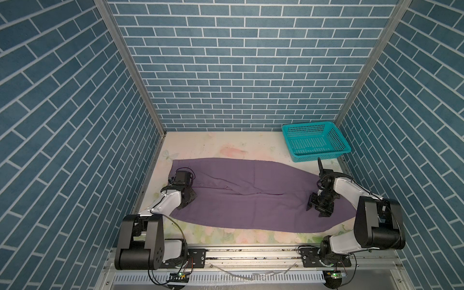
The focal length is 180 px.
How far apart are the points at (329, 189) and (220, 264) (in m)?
0.546
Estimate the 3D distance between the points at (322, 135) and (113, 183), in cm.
120.9
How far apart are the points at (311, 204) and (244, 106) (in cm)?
66.6
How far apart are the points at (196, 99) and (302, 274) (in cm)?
101.6
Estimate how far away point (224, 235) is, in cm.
81.5
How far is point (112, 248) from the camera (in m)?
0.782
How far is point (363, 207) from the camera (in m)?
0.469
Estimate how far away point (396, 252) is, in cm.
77.2
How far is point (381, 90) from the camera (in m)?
0.844
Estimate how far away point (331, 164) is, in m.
1.084
